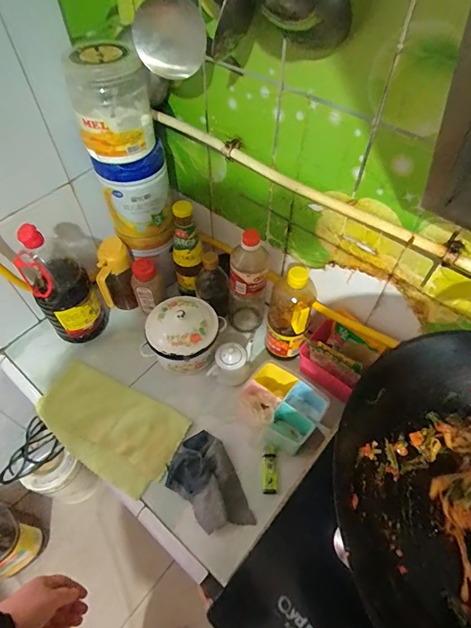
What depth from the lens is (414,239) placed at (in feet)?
1.713

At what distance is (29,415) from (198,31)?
3.174 feet

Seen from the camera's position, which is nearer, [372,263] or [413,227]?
[413,227]

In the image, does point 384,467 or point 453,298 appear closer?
point 384,467

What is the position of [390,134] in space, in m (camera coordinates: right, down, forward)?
(0.194, -0.225, 0.474)

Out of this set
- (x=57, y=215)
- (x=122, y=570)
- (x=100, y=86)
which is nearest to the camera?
(x=100, y=86)

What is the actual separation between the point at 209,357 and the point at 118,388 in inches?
7.79

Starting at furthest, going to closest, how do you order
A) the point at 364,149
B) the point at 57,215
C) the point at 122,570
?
the point at 122,570
the point at 57,215
the point at 364,149

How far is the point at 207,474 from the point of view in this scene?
2.205 feet

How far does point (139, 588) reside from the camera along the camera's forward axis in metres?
1.098

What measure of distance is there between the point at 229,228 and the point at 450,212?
0.606 metres

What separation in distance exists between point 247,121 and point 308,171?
0.134 m

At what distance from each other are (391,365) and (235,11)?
44.6 cm

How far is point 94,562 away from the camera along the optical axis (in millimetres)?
1119

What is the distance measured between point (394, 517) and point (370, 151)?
0.439 meters

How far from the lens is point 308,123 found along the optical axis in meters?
0.549

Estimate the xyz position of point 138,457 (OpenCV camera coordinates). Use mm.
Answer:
(-183, 271, 712)

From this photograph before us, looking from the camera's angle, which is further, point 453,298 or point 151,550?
point 151,550

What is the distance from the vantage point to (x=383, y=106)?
1.521 ft

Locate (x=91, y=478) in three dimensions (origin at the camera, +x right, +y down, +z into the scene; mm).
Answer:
(-450, 514, 1184)

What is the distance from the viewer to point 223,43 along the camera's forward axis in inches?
17.93

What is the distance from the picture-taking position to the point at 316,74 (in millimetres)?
509

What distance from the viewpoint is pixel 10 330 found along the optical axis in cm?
84.0
